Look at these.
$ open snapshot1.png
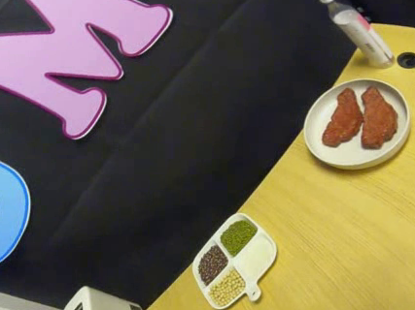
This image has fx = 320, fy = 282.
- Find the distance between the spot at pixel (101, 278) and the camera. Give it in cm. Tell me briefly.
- Looks like 61.9 centimetres.
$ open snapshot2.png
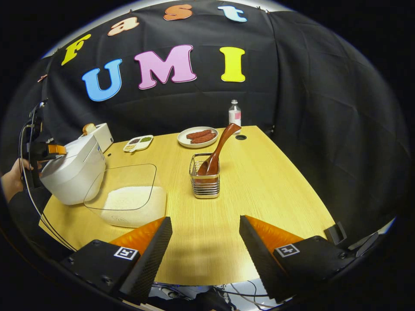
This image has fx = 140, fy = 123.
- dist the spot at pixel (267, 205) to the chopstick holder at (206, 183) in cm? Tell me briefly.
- Approximately 17.5 centimetres.
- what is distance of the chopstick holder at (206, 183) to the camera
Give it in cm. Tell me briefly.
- Looks like 33.5 centimetres.
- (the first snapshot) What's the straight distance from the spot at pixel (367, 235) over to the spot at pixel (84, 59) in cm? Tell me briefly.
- Roughly 56.8 centimetres.
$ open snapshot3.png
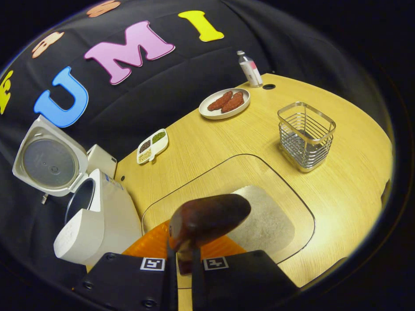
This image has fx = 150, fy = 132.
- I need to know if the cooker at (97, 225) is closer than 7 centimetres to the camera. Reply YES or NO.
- NO
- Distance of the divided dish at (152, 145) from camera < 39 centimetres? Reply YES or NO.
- NO
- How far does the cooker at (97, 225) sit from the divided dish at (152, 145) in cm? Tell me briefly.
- About 42.1 centimetres, straight-line.
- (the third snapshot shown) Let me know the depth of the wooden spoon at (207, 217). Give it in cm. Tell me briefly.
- Its depth is about 6.8 centimetres.
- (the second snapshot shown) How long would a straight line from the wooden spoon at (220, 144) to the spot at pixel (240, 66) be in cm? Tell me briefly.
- The distance is about 72.5 centimetres.
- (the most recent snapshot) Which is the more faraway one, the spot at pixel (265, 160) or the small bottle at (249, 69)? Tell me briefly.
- The small bottle at (249, 69) is deeper.
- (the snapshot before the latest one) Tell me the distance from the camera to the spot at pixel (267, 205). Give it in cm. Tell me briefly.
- It's roughly 31.7 centimetres from the lens.
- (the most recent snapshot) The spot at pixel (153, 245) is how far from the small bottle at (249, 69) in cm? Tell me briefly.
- roughly 62.2 centimetres
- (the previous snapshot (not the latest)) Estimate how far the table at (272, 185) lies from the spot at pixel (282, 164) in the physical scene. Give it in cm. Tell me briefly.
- Estimated: 13.5 centimetres.
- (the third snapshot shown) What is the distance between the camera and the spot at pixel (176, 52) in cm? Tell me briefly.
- I'd estimate 49.1 centimetres.
